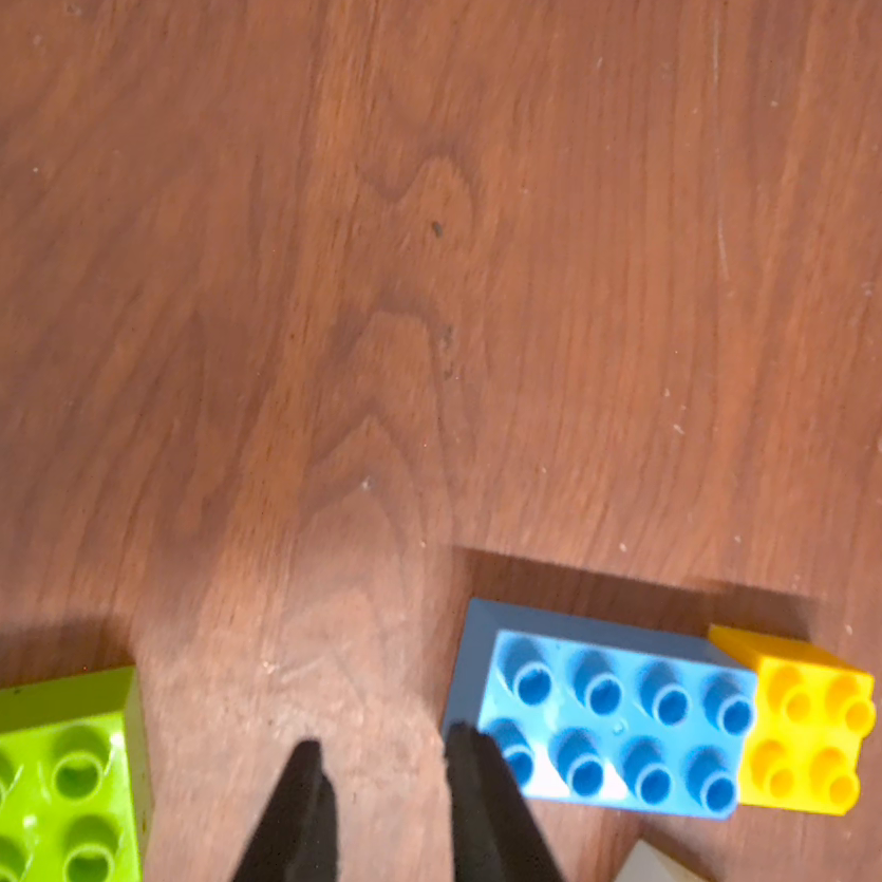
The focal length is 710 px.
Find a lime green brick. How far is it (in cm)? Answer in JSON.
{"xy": [45, 748], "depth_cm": 12.6}
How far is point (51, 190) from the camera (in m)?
0.140
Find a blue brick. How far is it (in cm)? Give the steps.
Location: (616, 713)
Edge pixels: (451, 688), (744, 740)
Apparent size = √((744 - 451)² + (740 - 688)²) = 298 px
True size ≈ 6.3 cm
Depth = focal length × true size / apparent size = 710 × 6.3 / 298 = 15.0 cm
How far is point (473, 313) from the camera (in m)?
0.159
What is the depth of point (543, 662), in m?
0.142
